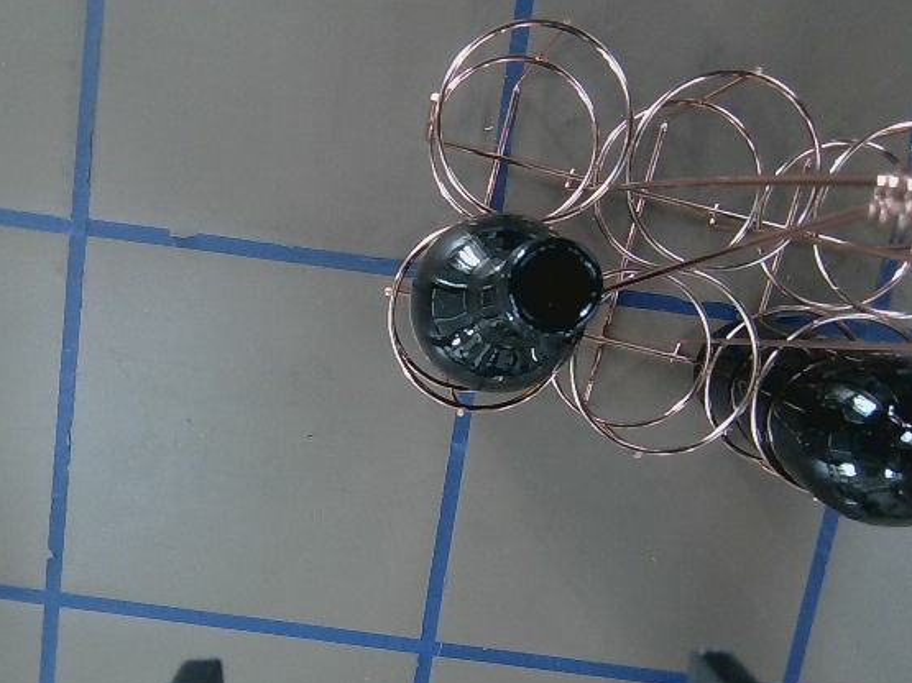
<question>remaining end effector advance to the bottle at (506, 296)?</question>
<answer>approx. 2.1in</answer>
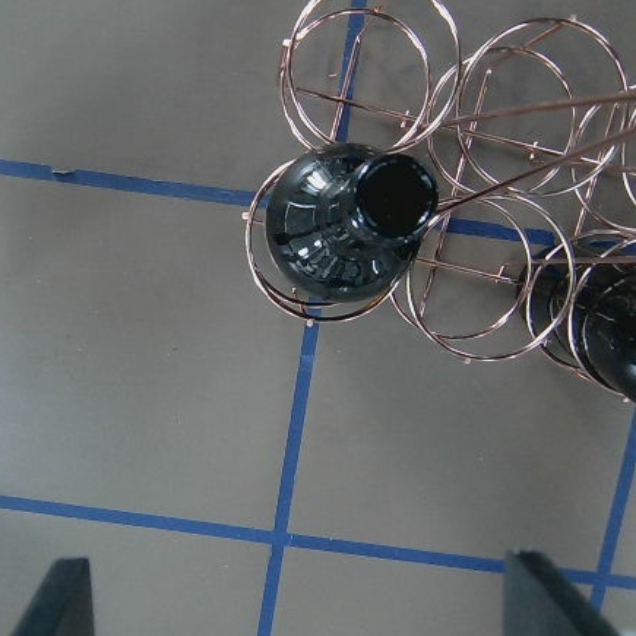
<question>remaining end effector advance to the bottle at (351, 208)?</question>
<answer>approx. 2.2in</answer>
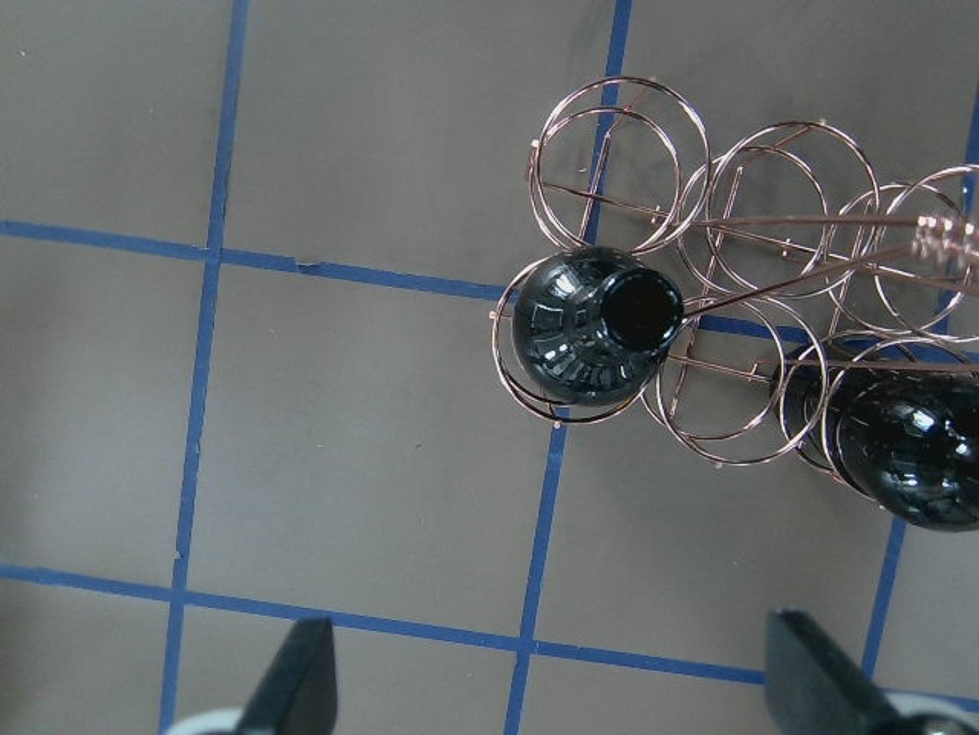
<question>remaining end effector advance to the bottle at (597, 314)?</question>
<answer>approx. 2.5in</answer>
